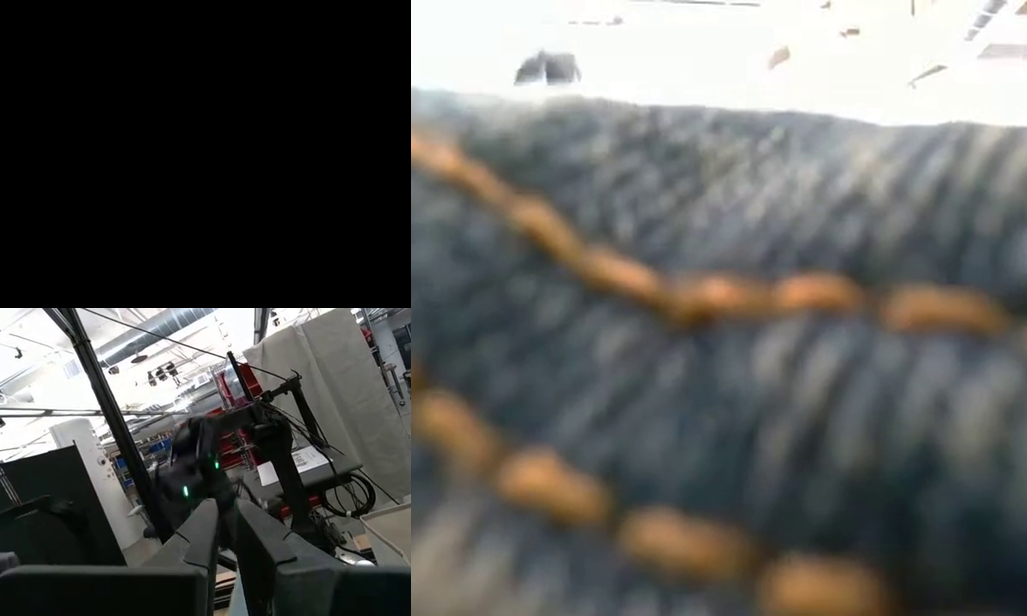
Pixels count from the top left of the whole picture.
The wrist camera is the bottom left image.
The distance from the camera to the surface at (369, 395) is 86.5 in.
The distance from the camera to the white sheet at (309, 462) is 48.1 in.
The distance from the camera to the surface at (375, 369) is 86.1 in.
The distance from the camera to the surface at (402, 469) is 87.5 in.
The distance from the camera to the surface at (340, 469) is 40.7 in.
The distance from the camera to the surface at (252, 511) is 3.5 in.
